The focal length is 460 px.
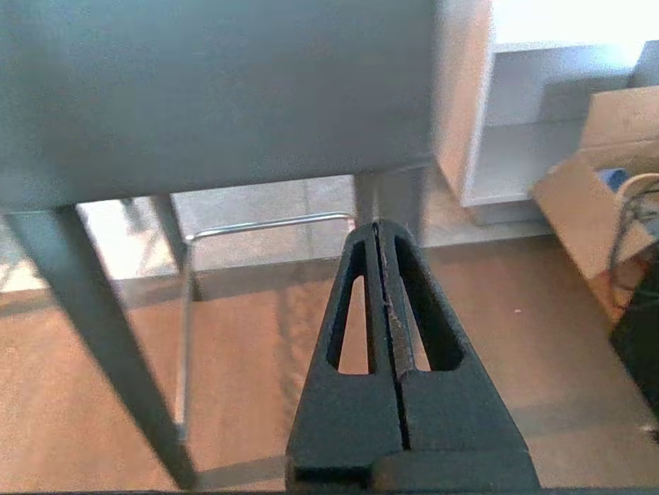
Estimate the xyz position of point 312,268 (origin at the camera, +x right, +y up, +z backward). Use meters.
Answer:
(-0.036, -0.048, -1.018)

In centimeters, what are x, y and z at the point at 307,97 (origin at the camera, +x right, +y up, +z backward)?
(-1.5, 10.8, -33.2)

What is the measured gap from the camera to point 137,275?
1049 mm

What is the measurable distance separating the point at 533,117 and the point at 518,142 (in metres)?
0.127

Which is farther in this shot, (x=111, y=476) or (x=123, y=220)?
(x=123, y=220)

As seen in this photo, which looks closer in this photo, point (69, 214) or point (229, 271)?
point (69, 214)

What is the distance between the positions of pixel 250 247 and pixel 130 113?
766 millimetres

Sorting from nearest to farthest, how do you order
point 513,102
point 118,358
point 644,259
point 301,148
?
point 301,148 → point 118,358 → point 644,259 → point 513,102

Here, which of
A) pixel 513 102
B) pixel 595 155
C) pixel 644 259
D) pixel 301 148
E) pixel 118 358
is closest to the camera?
pixel 301 148

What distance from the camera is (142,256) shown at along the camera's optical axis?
109.7cm

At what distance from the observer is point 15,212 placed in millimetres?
367

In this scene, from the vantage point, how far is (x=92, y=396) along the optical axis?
2.717 feet

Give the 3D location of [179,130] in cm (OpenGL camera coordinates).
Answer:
(-10.9, 8.6, -33.7)

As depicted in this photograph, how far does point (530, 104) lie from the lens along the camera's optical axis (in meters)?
1.159

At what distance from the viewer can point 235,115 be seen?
335 millimetres

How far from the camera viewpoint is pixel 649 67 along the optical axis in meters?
1.058

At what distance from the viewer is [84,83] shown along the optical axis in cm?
30.8

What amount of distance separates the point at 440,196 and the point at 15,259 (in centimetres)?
106.7

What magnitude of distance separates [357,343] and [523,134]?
692 millimetres

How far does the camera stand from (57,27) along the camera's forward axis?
28.5 cm

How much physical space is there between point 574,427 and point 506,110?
0.791 meters

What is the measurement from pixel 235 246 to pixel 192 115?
77.6 cm

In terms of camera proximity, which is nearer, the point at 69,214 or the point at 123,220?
the point at 69,214
